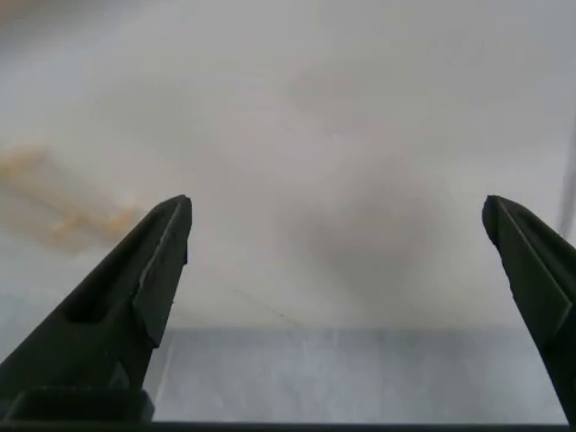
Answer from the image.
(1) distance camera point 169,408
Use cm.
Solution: Approximately 94 centimetres.
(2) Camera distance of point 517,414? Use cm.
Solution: The camera is 61 centimetres from point 517,414.
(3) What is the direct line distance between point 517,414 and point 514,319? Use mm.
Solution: 350 millimetres or so.
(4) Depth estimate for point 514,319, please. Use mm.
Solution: About 376 millimetres from the camera.
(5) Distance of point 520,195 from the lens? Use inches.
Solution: It's roughly 8 inches from the lens.
